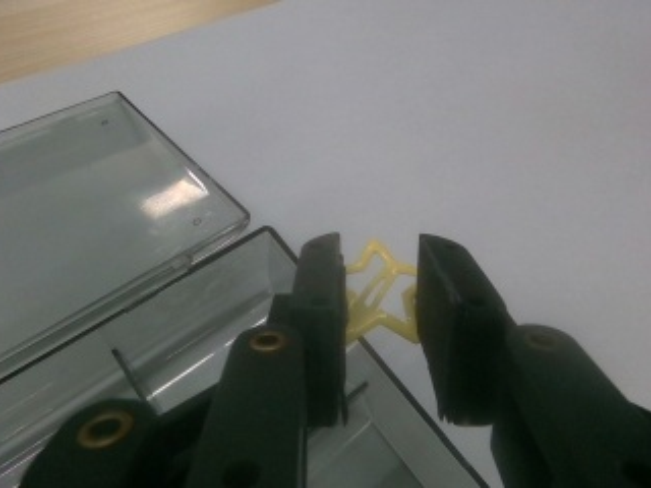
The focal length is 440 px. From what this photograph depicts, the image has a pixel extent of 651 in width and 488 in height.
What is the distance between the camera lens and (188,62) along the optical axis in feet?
0.81

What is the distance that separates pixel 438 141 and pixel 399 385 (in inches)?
6.25

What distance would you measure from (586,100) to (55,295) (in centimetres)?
32.2

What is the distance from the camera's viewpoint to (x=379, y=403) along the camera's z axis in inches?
5.94

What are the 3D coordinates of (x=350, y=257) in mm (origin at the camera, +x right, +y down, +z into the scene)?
(12, 6, 201)

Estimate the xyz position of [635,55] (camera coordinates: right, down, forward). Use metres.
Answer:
(0.235, -0.143, 0.326)

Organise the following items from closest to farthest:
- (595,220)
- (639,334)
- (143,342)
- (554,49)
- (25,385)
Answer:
(25,385) → (143,342) → (639,334) → (595,220) → (554,49)

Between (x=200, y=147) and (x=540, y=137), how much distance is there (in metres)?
0.20

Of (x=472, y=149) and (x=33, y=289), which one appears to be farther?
(x=472, y=149)

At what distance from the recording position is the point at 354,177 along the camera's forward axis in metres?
0.22

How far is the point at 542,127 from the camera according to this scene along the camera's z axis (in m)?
0.27

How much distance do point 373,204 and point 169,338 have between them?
11.1 cm

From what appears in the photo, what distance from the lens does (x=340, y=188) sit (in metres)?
0.22

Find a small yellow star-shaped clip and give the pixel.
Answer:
(377, 295)

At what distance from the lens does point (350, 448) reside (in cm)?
16.1

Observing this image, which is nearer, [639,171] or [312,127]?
[312,127]

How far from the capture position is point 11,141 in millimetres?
202

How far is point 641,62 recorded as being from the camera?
323 mm
